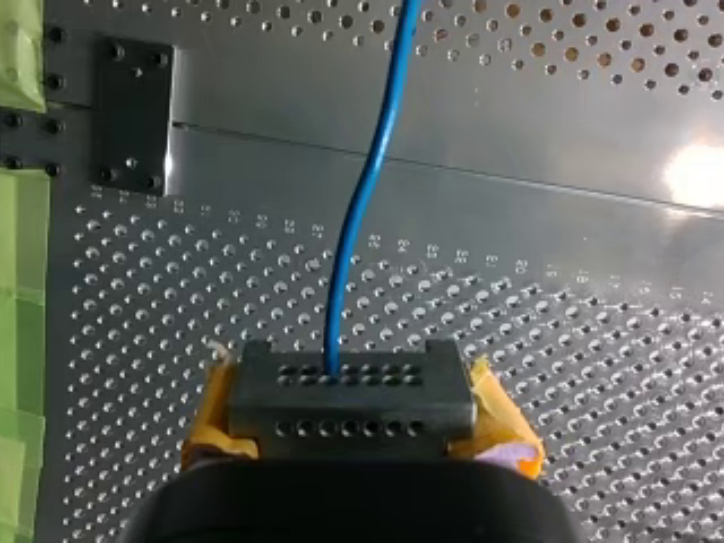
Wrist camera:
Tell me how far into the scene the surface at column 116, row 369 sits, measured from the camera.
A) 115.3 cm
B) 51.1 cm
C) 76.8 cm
B
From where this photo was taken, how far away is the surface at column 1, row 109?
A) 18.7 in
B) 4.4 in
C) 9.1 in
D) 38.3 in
A
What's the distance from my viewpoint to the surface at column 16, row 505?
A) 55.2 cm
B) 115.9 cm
A
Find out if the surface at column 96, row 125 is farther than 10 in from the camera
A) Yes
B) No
A
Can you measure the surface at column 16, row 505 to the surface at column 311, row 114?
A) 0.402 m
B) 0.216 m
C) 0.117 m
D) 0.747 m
A
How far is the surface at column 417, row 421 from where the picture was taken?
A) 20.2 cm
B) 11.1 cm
B
